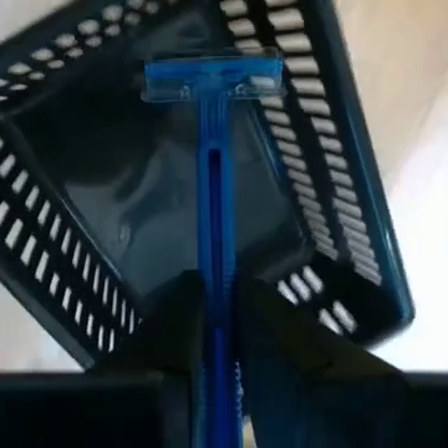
Prompt: How much does the wrist need to advance for the fingertips to be even with the black basket seen at column 161, row 200 (millimeters)? Say it as you would aloud.
Response: sixty-five millimetres

Prompt: By how much, and which way, is the blue razor seen at column 212, row 187 off to the side of the gripper (millimeters)? Say it as you would aloud.
Response: left: three millimetres

Prompt: Left or right: where is the black basket seen at column 161, row 200 relative to the jaws?
Response: left

Prompt: Tell me the distance from the viewpoint to the blue razor seen at column 212, row 187. Use millimeters. Say it as you would aloud.
Response: ninety-nine millimetres

